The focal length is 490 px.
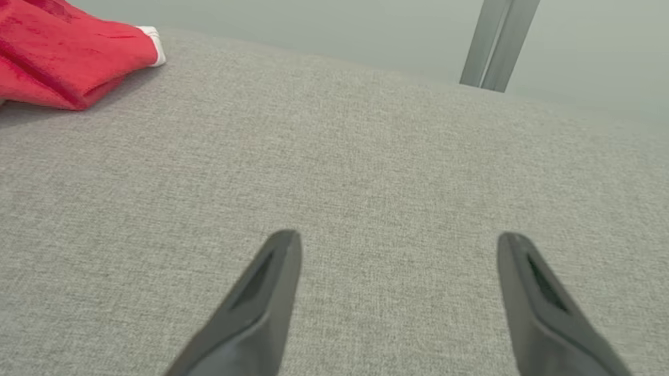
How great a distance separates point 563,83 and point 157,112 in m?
0.642

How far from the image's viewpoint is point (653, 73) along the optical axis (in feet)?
2.328

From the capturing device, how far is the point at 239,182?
10.54 inches

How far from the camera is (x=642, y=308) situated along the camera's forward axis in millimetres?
227

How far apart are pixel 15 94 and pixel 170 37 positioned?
0.163 m

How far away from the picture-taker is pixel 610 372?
65 mm

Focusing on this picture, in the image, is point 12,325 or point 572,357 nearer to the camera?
point 572,357

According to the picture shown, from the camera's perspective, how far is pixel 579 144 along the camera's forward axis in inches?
14.32

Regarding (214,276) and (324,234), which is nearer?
(214,276)

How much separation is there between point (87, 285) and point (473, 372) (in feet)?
0.536

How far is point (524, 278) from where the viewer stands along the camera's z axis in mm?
87

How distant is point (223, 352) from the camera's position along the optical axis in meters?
0.072

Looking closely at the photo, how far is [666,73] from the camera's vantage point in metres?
0.707

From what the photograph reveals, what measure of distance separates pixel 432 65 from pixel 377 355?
0.625 metres

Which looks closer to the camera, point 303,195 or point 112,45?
point 303,195

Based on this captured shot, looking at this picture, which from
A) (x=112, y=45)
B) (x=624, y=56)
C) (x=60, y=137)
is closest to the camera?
(x=60, y=137)

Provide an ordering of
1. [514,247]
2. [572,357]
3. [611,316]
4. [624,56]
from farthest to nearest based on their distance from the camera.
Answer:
[624,56] → [611,316] → [514,247] → [572,357]

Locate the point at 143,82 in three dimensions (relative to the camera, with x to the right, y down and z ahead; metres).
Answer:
(-0.128, -0.071, 0.347)

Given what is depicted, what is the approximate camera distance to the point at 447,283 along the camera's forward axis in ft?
0.741

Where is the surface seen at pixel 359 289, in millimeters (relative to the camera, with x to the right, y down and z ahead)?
(12, 46, 218)

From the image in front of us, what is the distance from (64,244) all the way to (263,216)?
88 millimetres

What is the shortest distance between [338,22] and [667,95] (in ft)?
1.730

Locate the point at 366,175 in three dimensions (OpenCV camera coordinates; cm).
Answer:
(2.0, -0.8, 28.6)
